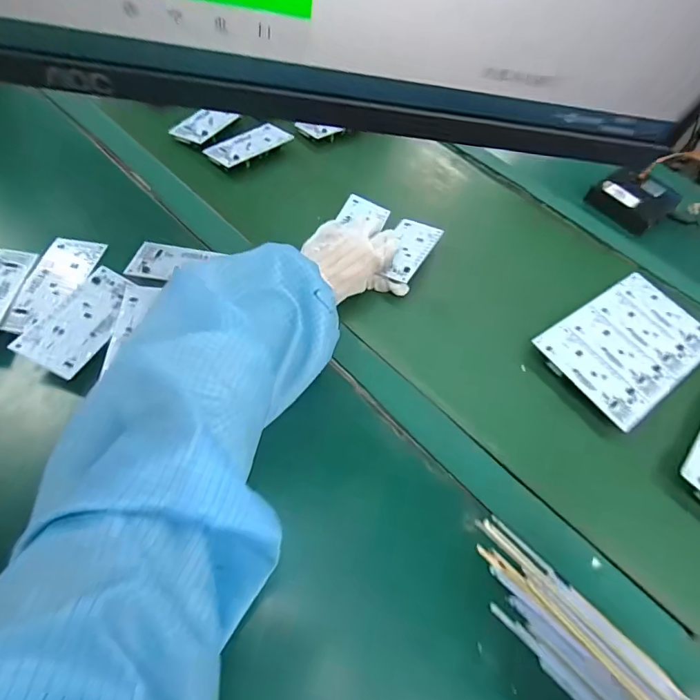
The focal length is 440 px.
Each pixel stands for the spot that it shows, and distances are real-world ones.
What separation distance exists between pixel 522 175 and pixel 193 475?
2.299 feet

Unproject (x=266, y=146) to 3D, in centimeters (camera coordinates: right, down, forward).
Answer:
(-11.4, -27.6, 59.2)

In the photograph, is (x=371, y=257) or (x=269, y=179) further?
(x=269, y=179)

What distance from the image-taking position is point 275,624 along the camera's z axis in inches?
14.80

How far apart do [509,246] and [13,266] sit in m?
0.653

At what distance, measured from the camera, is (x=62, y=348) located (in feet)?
1.239

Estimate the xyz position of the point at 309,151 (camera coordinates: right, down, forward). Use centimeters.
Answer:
(-6.0, -29.3, 64.4)

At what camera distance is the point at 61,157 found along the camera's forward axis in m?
0.878

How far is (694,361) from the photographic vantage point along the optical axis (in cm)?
48.6

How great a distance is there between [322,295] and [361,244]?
0.321 feet

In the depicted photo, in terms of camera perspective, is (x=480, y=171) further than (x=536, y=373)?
Yes

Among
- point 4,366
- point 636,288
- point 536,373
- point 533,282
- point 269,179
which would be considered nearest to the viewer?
point 4,366

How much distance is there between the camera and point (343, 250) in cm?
44.7

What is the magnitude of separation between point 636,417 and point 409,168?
478mm

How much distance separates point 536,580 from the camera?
350 millimetres

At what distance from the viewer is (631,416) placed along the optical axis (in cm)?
43.5

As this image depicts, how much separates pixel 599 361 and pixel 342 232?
0.307m

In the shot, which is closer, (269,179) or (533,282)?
(269,179)

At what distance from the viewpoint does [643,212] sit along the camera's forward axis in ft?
2.109

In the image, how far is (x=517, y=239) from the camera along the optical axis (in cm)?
69.2

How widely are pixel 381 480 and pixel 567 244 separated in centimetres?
48.4

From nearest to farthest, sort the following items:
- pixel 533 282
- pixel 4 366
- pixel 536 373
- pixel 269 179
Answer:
pixel 4 366 < pixel 536 373 < pixel 269 179 < pixel 533 282

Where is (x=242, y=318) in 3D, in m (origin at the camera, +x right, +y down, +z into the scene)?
(-0.080, -0.024, 0.327)
